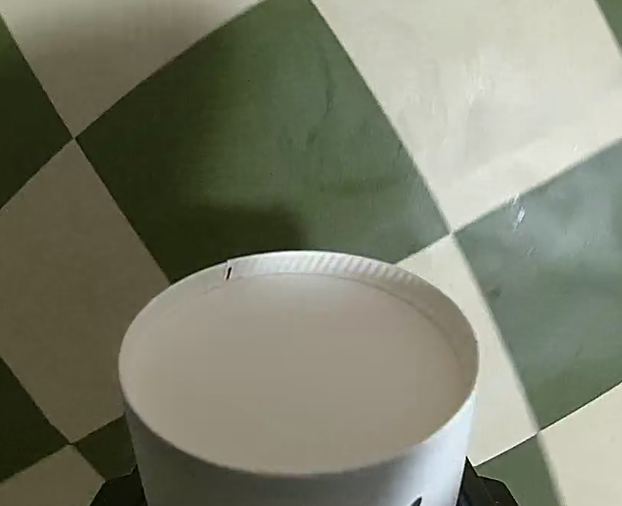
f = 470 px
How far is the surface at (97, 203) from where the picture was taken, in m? Looks like 0.130 meters.
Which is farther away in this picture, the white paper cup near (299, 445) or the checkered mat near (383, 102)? The more distant is the checkered mat.
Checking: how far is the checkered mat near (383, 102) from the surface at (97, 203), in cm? It's about 8.7 centimeters.
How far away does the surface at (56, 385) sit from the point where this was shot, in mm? Its depth is about 147 millimeters.
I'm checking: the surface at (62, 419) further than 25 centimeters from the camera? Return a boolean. False
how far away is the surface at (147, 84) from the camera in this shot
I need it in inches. It's 4.7 inches away.
